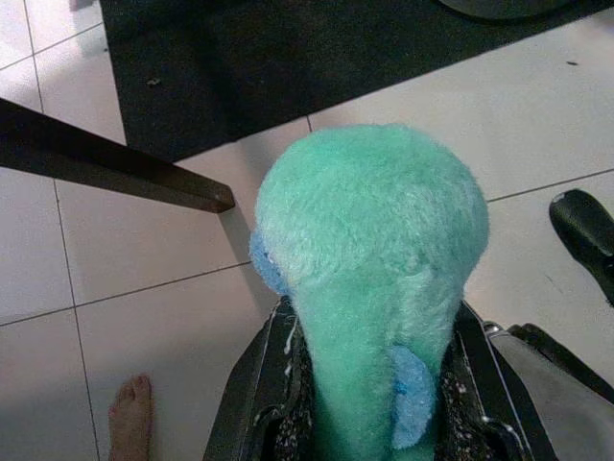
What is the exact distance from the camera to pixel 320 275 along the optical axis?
0.233 ft

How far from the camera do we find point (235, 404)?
0.228 feet

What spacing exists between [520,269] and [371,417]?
607 millimetres

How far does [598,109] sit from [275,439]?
0.71m

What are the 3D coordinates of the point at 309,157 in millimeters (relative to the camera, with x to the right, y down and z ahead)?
(0, -15, 83)

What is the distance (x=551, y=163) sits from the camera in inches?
23.30

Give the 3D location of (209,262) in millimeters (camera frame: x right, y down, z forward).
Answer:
(-185, 59, 730)

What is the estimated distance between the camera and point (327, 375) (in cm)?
7.2

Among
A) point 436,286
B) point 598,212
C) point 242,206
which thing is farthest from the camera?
point 242,206

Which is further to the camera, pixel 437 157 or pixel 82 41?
pixel 82 41

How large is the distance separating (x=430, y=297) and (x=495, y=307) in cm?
59.9

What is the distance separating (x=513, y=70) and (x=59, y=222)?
0.92 meters

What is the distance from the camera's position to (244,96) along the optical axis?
2.413 ft

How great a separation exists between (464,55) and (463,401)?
0.69 metres

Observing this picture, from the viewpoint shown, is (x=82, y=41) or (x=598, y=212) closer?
(x=598, y=212)

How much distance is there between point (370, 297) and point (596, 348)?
2.111 ft

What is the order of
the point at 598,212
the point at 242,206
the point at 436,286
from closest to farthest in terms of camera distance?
the point at 436,286, the point at 598,212, the point at 242,206

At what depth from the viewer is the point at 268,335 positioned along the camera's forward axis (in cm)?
8.0

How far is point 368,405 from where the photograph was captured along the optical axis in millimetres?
71

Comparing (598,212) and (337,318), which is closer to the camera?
(337,318)

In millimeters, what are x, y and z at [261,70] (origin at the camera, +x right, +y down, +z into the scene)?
(-89, -297, 730)

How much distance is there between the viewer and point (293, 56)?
0.71 m

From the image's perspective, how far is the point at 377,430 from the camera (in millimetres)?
73
